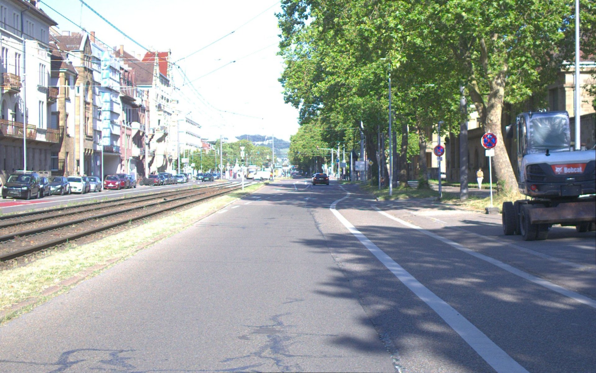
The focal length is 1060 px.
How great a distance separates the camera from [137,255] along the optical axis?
1850cm

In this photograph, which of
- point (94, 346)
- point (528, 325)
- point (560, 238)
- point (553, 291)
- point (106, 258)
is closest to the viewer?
point (94, 346)

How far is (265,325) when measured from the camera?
10624 millimetres

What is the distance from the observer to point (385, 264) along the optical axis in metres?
18.1

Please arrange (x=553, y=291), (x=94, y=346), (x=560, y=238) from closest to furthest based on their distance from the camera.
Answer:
(x=94, y=346), (x=553, y=291), (x=560, y=238)

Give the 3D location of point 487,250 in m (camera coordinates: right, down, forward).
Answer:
(3.99, 1.40, 22.13)

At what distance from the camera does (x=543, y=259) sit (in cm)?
1953

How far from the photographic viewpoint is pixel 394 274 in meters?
16.2

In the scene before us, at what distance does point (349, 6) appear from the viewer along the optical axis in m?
47.2

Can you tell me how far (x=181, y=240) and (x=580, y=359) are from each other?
47.6 ft

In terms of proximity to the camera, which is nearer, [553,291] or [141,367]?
[141,367]

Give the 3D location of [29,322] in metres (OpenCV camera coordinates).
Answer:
(-2.62, 1.36, 10.45)

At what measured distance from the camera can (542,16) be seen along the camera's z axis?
112 feet

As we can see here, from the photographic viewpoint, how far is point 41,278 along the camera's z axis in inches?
561

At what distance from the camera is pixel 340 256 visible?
19470 millimetres

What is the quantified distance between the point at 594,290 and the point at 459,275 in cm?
235

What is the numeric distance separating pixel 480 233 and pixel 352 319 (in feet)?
53.8

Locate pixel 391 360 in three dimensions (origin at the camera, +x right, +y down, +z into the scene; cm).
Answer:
(79, 145, 875)

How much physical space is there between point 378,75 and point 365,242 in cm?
4651

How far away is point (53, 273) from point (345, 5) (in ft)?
93.1

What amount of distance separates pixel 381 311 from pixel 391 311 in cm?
12

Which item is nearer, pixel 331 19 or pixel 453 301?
pixel 453 301
